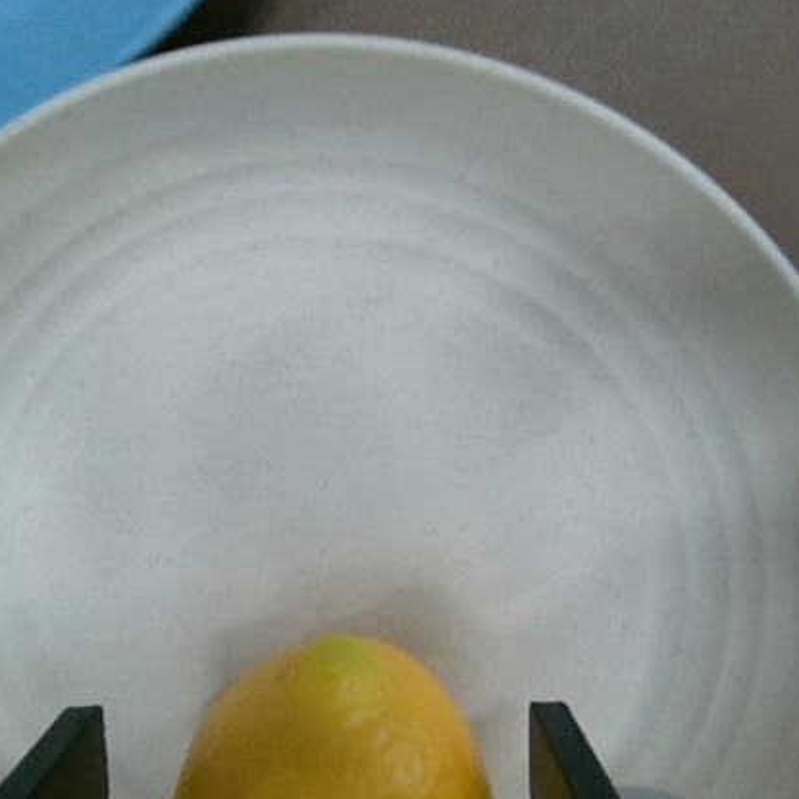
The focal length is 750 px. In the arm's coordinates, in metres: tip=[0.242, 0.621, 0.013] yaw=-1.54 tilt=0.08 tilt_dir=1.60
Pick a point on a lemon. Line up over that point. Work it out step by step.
Lemon: pixel (334, 784)
Going straight down, the gripper lands at: (317, 718)
Offset right in the image ~ 0.008 m
Offset up in the image ~ 0.008 m, ignoring height (the point only appears below the landing spot because of the viewpoint)
Image right, in the arm's axes = (cos(yaw), sin(yaw)) = (cos(-1.54), sin(-1.54)) = (0.031, -1.000)
Image up, in the arm's axes = (-sin(yaw), cos(yaw)) = (1.000, 0.031)
Move = offset right * image right + offset up * image up = 0.008 * (0.031, -1.000) + 0.008 * (1.000, 0.031) = (0.008, -0.008) m
Goal = tip + move = (0.242, 0.621) + (0.008, -0.008) = (0.250, 0.613) m
Length of the move = sqrt(0.008**2 + (-0.008)**2) = 0.011 m
Lined up to begin with (within 0.02 m)? 0.011 < 0.02, so yes
